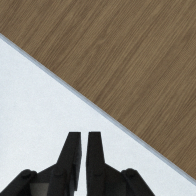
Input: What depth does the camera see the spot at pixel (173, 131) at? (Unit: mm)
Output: 1014
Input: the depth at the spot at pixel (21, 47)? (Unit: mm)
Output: 1098
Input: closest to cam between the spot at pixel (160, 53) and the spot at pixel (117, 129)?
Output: spot at pixel (117, 129)
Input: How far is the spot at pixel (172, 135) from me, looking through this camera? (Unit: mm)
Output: 1013
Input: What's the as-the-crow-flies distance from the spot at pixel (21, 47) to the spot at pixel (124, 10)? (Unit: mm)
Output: 615
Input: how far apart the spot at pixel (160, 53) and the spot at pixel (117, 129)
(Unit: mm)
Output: 970
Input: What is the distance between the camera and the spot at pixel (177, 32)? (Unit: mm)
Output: 1027
